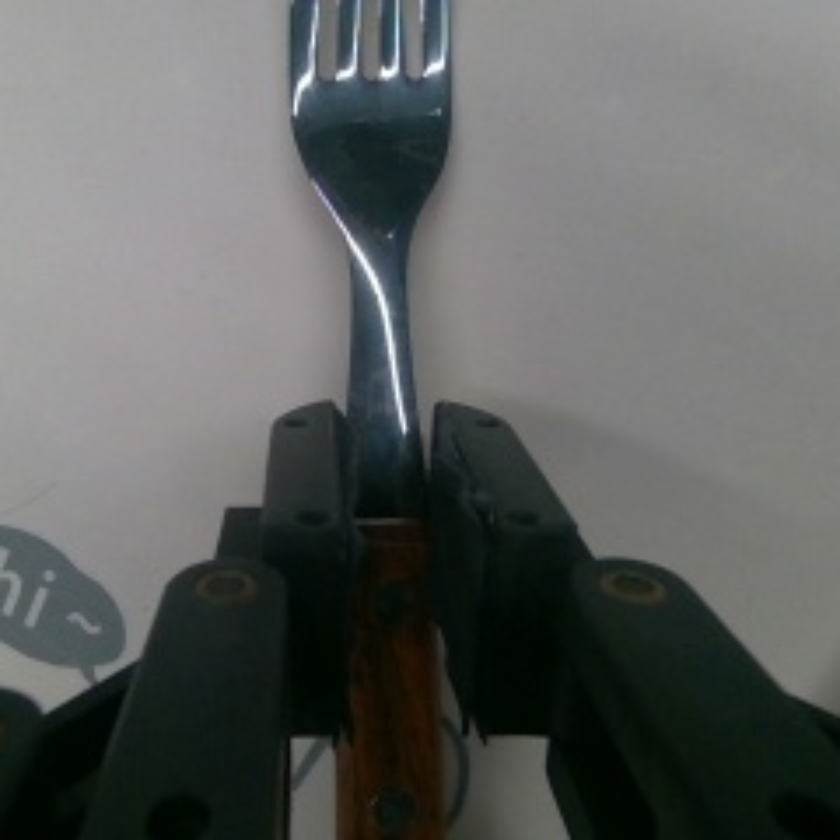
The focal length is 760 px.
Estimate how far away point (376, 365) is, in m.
0.096
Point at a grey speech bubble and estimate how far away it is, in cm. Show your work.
Location: (40, 603)
Endpoints: (5, 640), (68, 564)
Size in the image = √((68 - 5)² + (640 - 564)²) = 99 px
Physical size ≈ 1.8 cm
Depth = focal length · physical size / size in the image = 760 · 1.8 / 99 = 13.8 cm
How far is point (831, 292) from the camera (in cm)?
11.3
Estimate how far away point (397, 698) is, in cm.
8.7
